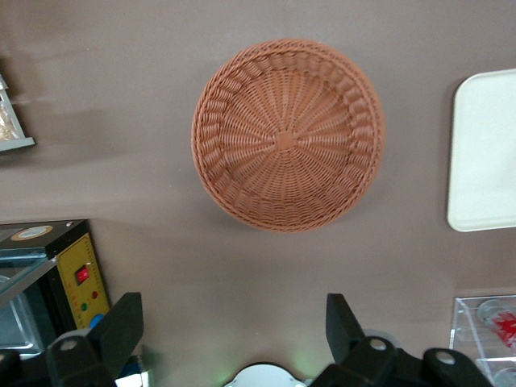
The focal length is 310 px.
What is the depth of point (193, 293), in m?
0.64
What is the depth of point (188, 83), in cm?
50.9
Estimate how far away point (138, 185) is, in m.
0.57
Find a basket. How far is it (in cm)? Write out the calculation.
Location: (289, 131)
Opposite edges: (192, 135), (384, 135)
Size in pixels = 384 - 192 = 192 px
Real size ≈ 28.9 cm
Depth = focal length * real size / size in pixels = 310 * 28.9 / 192 = 46.7 cm
